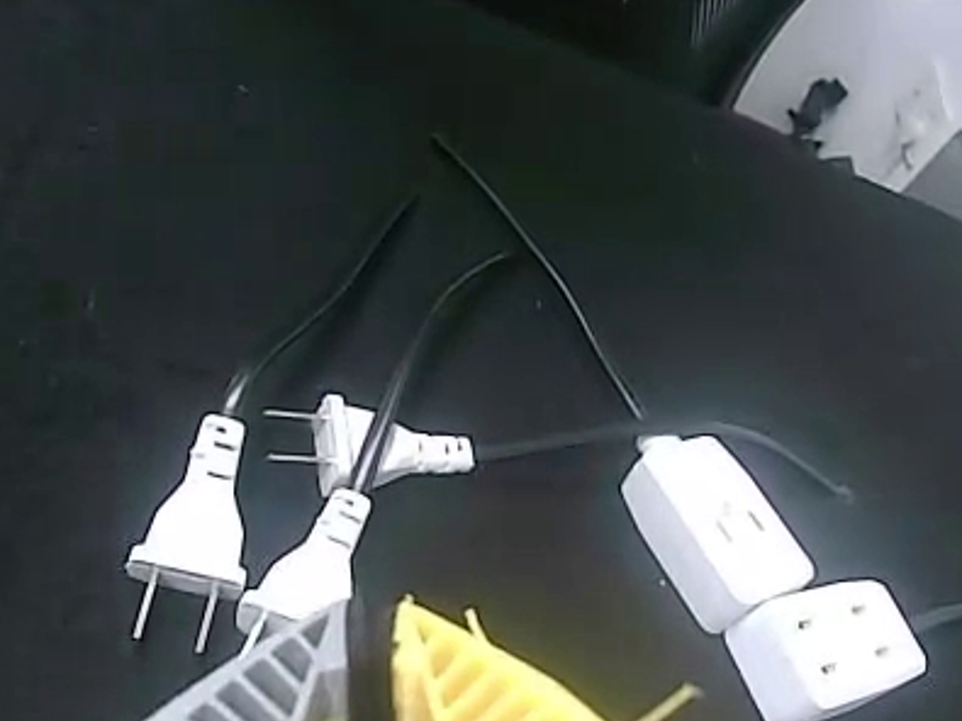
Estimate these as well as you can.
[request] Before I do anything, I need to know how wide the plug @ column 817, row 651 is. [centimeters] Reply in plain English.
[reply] The width across the plug @ column 817, row 651 works out to 2.9 cm.
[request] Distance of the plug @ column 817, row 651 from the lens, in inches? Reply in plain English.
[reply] The plug @ column 817, row 651 lies at roughly 10.5 in from the camera.
